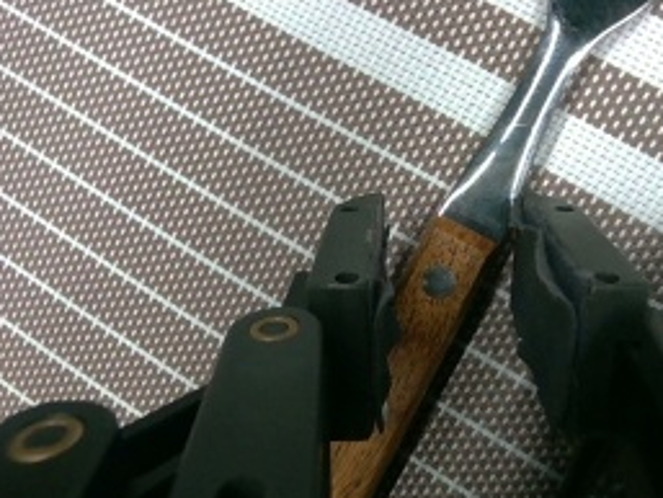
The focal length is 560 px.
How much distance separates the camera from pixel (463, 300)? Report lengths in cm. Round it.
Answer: It's roughly 10 centimetres from the lens.
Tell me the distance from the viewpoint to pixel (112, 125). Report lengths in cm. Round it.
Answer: The depth is 13 centimetres.
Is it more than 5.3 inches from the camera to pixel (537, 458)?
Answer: No
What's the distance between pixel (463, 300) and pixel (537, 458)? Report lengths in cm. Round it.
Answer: Looks like 4 centimetres.
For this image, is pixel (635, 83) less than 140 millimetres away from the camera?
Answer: Yes
